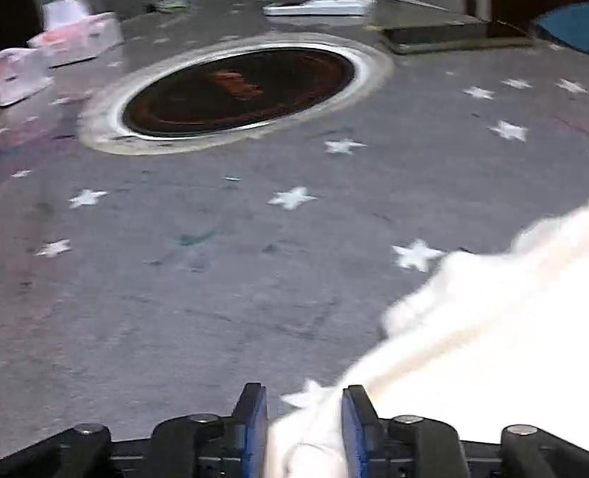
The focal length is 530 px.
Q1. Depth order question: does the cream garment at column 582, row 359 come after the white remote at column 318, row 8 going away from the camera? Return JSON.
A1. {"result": false}

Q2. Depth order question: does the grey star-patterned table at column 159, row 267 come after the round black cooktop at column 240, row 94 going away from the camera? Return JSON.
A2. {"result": false}

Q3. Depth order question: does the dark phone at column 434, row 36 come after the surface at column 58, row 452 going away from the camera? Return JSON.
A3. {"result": true}

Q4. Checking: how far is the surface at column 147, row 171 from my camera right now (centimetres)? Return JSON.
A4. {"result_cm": 37.3}

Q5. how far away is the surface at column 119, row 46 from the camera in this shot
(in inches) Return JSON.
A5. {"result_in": 29.7}

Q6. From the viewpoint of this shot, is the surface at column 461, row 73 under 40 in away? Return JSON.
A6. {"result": true}

